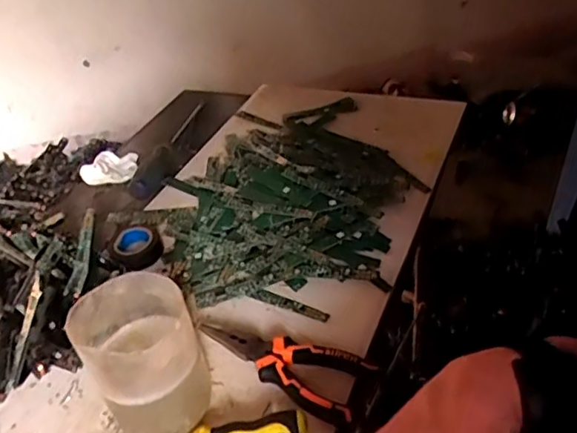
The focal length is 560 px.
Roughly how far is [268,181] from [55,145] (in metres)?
0.96

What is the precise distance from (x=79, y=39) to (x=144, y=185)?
0.78 m

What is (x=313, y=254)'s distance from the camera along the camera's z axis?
1.691 feet

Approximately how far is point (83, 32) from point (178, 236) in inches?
34.41

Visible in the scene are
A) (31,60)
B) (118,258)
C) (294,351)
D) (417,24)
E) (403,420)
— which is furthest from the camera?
(417,24)

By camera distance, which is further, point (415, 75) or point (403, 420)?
point (415, 75)

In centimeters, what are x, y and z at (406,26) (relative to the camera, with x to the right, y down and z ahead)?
(29.8, -48.2, 141.8)

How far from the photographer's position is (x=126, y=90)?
1.34m

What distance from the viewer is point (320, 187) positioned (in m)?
0.57

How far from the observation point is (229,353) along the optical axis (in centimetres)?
45.2

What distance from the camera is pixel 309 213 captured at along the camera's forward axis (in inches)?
21.43

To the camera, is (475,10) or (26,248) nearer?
(26,248)

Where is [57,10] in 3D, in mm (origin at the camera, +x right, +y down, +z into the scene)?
(-497, -443, 1203)

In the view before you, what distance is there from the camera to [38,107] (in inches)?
51.84

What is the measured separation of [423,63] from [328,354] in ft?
3.28

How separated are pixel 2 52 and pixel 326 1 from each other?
0.77 metres

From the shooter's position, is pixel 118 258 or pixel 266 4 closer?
pixel 118 258

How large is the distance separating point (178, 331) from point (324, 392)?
137 mm

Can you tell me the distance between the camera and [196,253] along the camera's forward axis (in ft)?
1.79

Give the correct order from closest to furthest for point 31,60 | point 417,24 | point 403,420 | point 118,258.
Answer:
1. point 403,420
2. point 118,258
3. point 31,60
4. point 417,24

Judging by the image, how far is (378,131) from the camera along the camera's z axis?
2.201ft

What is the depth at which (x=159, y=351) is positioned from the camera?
13.69 inches

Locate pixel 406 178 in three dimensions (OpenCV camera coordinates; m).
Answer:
(0.127, -0.041, 0.602)
